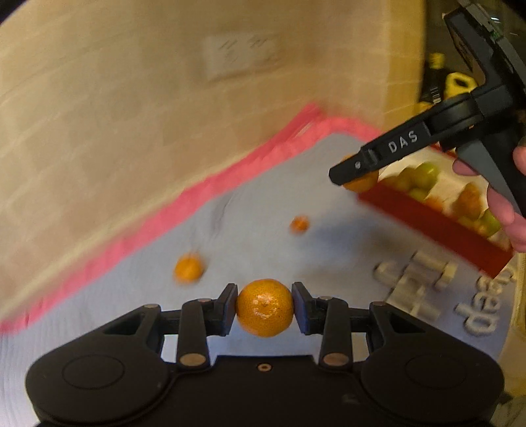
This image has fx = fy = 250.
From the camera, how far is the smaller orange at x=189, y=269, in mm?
The smaller orange at x=189, y=269 sits about 326 millimeters away.
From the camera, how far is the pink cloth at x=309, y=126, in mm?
The pink cloth at x=309, y=126 sits about 586 millimeters away.
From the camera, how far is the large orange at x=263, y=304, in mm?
The large orange at x=263, y=304 sits about 126 millimeters away.
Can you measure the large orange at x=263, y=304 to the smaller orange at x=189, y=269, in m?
0.225 meters
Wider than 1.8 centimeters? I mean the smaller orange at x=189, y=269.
yes
